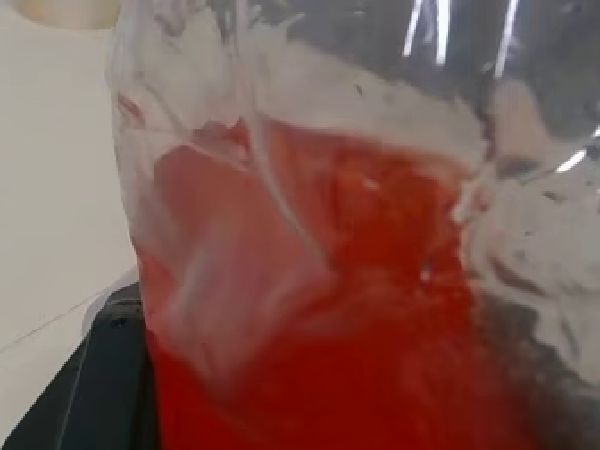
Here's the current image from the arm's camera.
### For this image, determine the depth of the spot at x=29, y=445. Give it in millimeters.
63 mm.

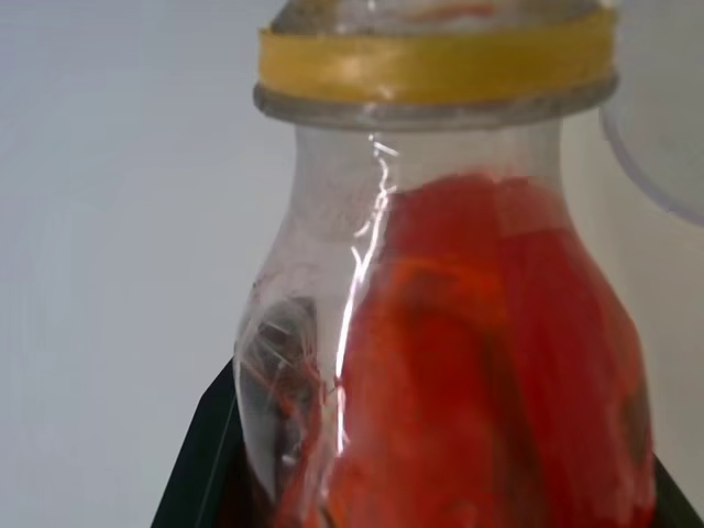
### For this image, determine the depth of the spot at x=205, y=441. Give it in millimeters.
61 mm.

